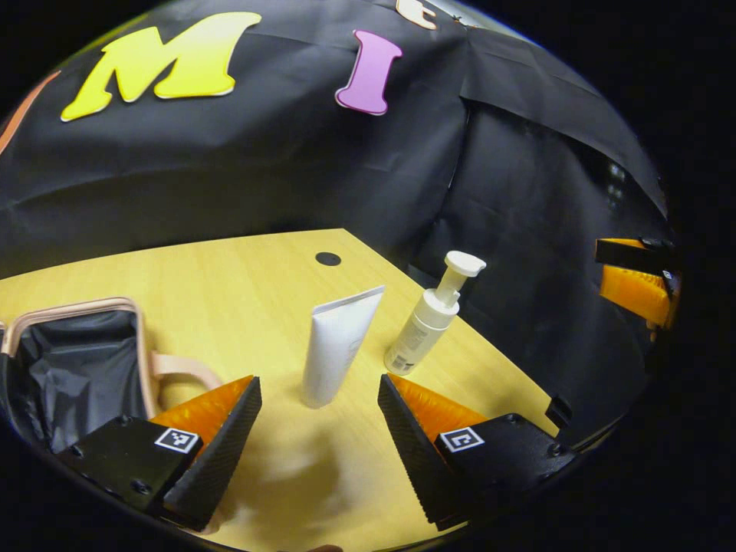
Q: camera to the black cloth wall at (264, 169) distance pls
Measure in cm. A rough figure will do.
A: about 40 centimetres
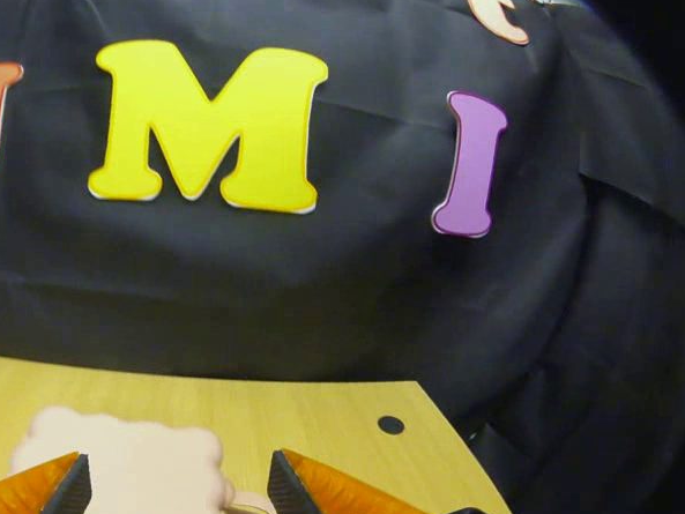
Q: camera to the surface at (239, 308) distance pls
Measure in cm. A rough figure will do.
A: about 56 centimetres
